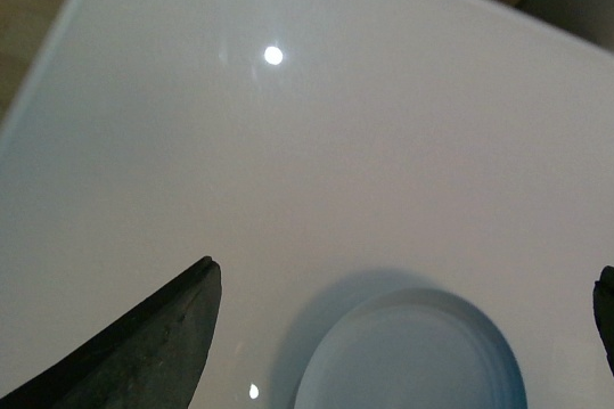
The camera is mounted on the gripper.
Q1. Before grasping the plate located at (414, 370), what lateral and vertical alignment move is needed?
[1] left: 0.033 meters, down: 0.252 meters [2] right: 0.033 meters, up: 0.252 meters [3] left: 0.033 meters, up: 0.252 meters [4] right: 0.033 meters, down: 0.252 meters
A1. 4

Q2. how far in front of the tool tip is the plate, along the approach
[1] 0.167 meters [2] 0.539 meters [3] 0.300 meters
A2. 1

